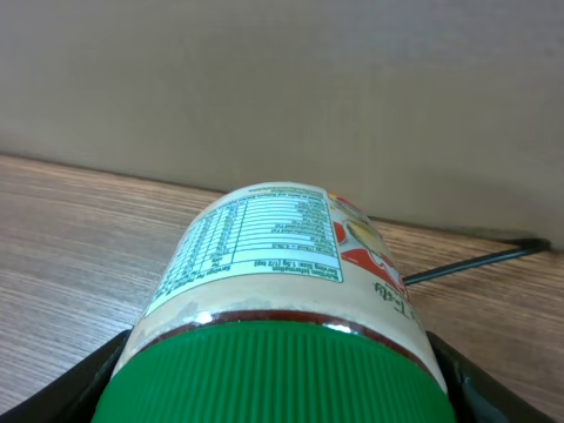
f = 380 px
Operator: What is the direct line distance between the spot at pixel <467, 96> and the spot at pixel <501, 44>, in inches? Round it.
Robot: That's roughly 1 inch.
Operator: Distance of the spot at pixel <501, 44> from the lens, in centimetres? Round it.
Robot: It's 13 centimetres away.
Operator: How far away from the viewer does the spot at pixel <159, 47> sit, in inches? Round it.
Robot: The spot at pixel <159, 47> sits about 7 inches away.
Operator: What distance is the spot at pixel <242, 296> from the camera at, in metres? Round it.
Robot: About 0.07 metres.
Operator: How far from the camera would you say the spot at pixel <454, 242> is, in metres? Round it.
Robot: The spot at pixel <454, 242> sits about 0.24 metres away.
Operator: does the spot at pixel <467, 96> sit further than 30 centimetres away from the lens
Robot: Nope
